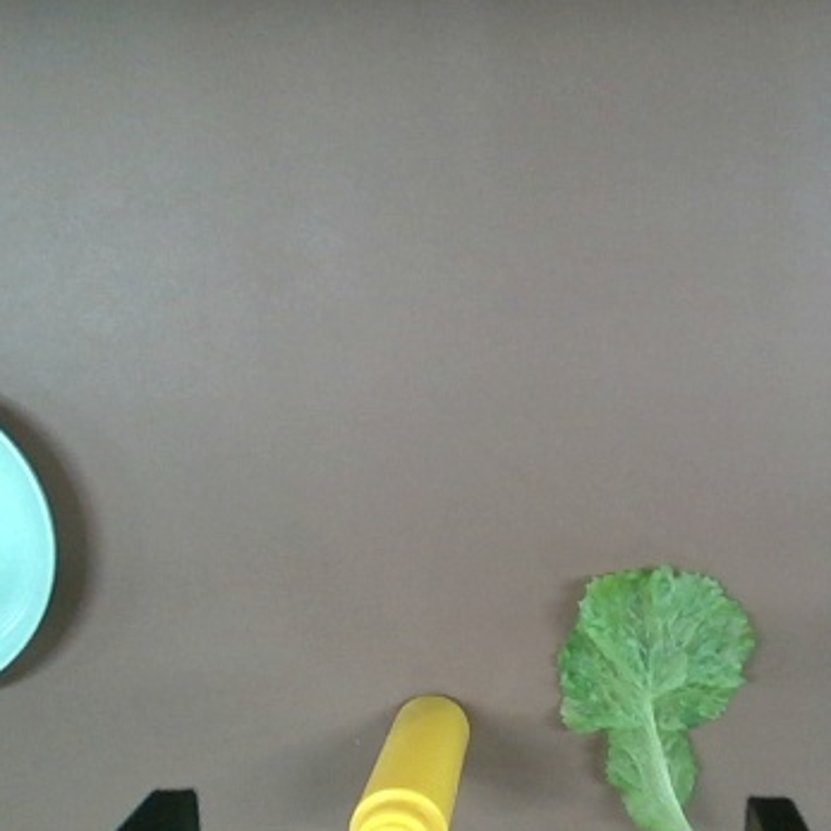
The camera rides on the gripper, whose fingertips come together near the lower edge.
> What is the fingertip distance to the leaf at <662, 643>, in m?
0.398 meters.
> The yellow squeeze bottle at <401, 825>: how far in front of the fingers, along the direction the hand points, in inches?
10.0 inches.
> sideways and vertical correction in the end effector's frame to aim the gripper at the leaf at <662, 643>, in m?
Right by 0.086 meters, down by 0.081 meters.
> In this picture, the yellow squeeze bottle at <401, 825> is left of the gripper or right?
Left.
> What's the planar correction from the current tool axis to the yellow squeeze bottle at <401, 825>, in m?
Left by 0.053 meters, down by 0.131 meters.
